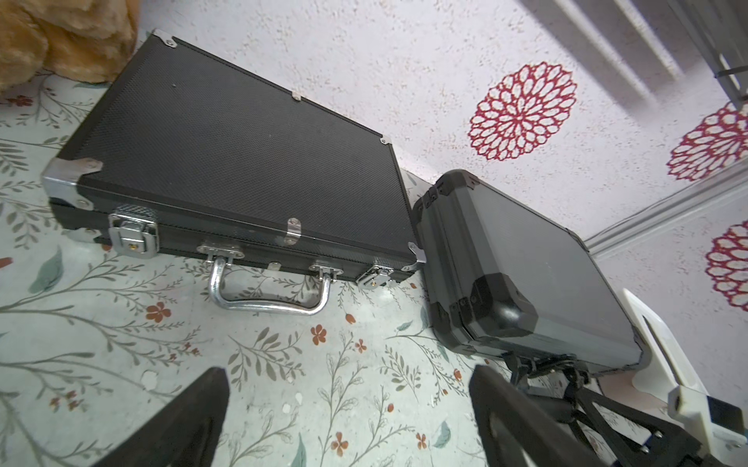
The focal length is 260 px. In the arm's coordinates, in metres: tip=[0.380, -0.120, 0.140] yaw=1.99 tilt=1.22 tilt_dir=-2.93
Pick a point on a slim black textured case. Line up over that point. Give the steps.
Slim black textured case: at (232, 158)
Going straight down, the gripper lands at: (264, 421)
Gap right in the picture ≈ -0.077 m
Gap up in the picture ≈ 0.167 m
Picture right, in the arm's axes = (cos(yaw), sin(yaw)) = (cos(1.99), sin(1.99)) = (-0.407, 0.913)
Picture up, in the arm's axes = (-sin(yaw), cos(yaw)) = (-0.913, -0.407)
Move = gap right × picture right + gap up × picture up = -0.077 × (-0.407, 0.913) + 0.167 × (-0.913, -0.407) = (-0.121, -0.138) m
New position = tip + move = (0.380, -0.120) + (-0.121, -0.138) = (0.259, -0.258) m
Distance to move = √((-0.121)² + (-0.138)²) = 0.184 m
Lined up already (within 0.02 m)? 0.184 ≥ 0.02, so no
